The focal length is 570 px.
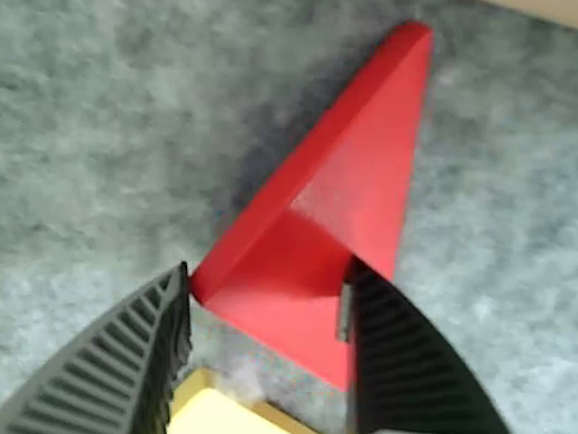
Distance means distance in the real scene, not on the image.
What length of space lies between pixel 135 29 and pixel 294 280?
5.9 centimetres

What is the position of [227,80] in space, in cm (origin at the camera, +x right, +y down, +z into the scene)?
(-1.2, -2.7, 11.1)

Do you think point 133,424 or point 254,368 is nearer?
point 133,424

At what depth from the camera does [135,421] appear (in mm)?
85

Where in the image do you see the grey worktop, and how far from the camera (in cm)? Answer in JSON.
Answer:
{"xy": [0, 96], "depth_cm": 10.3}

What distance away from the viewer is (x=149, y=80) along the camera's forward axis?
10.8 centimetres

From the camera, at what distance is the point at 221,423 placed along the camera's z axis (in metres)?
0.151

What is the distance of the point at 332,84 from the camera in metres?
0.116

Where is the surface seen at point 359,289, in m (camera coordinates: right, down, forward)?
(0.014, 0.015, 0.118)

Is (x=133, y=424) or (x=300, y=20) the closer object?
(x=133, y=424)

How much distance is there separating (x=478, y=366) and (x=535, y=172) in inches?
2.38

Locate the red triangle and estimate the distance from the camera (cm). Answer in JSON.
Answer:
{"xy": [335, 196], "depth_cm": 11.6}

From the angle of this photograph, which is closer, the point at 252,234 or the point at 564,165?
the point at 252,234

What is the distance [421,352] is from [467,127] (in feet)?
0.177

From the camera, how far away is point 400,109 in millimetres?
115

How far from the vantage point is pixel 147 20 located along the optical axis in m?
0.102

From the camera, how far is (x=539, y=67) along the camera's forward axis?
12.5cm

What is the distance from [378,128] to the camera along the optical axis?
0.114 metres
